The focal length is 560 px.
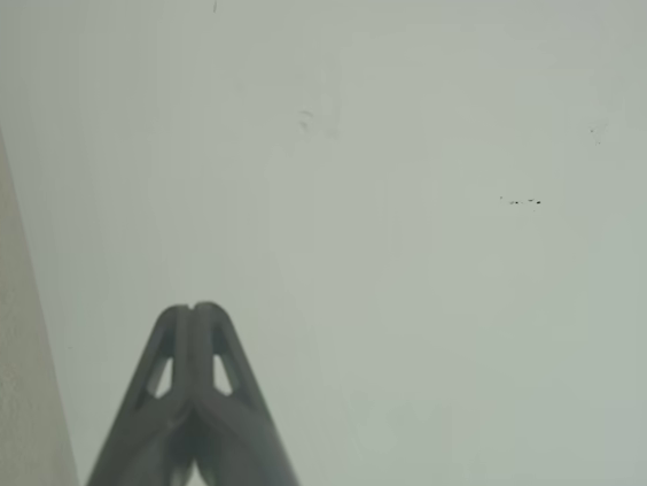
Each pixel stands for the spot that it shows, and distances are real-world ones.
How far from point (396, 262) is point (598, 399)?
0.405m

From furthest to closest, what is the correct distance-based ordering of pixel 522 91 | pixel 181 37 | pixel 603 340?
pixel 603 340 → pixel 522 91 → pixel 181 37

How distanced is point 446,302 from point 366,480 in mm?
348

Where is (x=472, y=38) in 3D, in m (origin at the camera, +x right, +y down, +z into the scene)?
(0.135, -0.191, 0.575)

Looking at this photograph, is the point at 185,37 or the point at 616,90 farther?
the point at 616,90

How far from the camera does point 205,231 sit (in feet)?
2.037

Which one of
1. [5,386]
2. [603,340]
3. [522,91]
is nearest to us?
[5,386]

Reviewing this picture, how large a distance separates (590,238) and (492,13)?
299 millimetres

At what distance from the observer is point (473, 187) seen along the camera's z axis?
658 millimetres

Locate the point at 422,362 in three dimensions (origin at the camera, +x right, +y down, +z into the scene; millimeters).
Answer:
(129, 160, 779)

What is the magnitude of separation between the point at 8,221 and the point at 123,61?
245 millimetres

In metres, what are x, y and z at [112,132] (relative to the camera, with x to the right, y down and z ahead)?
(-0.211, -0.112, 0.547)

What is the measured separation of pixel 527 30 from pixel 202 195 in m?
0.350

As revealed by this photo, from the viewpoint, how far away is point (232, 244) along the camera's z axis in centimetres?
63.5

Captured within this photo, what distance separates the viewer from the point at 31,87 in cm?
51.0

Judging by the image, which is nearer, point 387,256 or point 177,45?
point 177,45

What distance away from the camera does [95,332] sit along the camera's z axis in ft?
2.173

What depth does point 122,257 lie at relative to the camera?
2.025ft

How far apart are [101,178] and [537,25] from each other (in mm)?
448

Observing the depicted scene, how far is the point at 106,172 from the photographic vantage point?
566mm

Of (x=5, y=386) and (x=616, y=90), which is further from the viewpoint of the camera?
(x=616, y=90)

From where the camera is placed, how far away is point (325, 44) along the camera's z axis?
1.803 feet

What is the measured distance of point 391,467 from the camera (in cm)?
88.4
